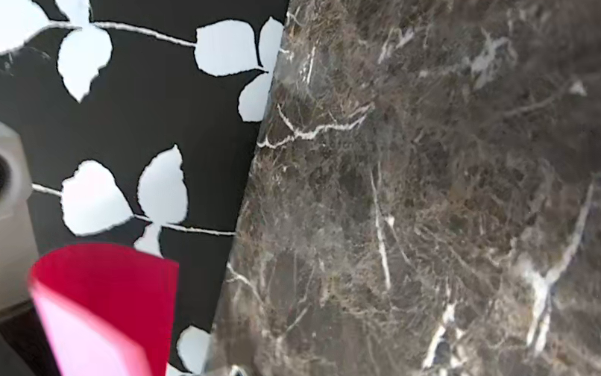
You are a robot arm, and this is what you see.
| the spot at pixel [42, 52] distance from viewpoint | 604 millimetres |
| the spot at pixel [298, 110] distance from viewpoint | 551 millimetres |
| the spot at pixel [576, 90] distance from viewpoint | 239 millimetres |
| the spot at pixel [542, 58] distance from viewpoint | 259 millimetres |
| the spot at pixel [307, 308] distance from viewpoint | 446 millimetres |
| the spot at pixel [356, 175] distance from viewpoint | 409 millimetres |
